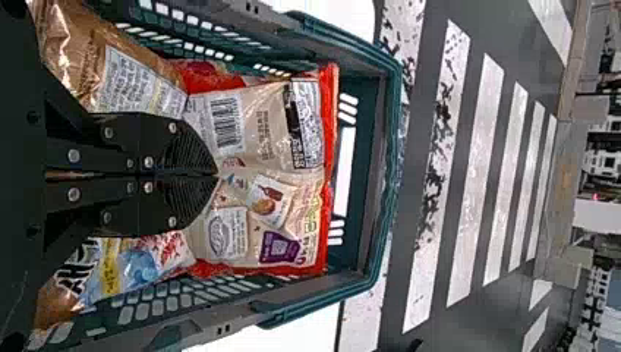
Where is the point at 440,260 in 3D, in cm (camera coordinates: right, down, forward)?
(106.3, 70.5, 259.9)

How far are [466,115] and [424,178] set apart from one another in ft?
2.59

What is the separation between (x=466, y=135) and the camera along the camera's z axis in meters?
2.64

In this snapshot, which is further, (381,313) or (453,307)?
(453,307)

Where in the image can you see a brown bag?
[138, 78]

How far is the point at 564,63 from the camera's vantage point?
15.728ft

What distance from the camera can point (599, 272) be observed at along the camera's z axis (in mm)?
10976

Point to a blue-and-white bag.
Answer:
(142, 267)

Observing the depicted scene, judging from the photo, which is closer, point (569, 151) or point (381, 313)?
point (381, 313)

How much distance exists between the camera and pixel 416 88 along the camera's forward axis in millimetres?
2014

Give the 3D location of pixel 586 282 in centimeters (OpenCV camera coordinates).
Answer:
(978.7, 382.8, 1116.9)

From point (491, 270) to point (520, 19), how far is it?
2.71 metres

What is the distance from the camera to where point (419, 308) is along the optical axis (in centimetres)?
246.2

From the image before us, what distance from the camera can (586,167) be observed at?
690.9cm

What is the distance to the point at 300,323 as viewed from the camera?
460mm

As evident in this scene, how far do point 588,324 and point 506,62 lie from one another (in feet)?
42.46

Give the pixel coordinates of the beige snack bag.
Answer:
(274, 138)

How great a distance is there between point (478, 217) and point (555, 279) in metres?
3.41

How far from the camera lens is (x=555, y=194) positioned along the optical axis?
210.60 inches

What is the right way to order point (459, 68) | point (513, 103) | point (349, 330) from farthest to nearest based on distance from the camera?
point (513, 103), point (459, 68), point (349, 330)
